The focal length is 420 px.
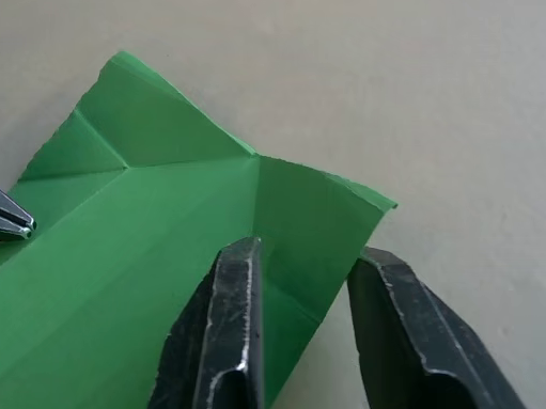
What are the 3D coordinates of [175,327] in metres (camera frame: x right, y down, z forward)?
(-0.016, 0.020, 0.068)

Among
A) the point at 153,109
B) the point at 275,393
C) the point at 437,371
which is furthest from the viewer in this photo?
the point at 153,109

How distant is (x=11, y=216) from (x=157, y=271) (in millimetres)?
57

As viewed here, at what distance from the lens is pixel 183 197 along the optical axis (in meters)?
0.142

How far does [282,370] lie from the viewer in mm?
93

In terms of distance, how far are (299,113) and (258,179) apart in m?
0.031

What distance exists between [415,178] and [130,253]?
9.2 cm

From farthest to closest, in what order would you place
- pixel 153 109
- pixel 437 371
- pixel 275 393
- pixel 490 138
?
pixel 153 109 → pixel 490 138 → pixel 275 393 → pixel 437 371

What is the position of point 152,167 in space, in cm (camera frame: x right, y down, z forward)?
(-4.4, -1.4, 15.3)

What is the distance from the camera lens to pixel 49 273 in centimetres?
13.6

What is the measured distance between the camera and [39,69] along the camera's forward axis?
0.199 meters

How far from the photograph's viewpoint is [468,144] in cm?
12.6

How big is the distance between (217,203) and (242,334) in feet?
0.253

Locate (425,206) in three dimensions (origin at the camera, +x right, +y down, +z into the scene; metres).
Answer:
(0.044, 0.001, 0.119)

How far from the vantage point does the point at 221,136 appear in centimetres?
14.8

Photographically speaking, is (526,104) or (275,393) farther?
(526,104)

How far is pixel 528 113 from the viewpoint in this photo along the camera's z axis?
0.127 meters

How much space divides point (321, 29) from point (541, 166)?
99 mm

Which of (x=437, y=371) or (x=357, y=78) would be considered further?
(x=357, y=78)

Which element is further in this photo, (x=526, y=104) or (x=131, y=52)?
(x=131, y=52)

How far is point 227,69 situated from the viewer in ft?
0.552

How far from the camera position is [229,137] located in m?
0.147

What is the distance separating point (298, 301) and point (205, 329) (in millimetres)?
42
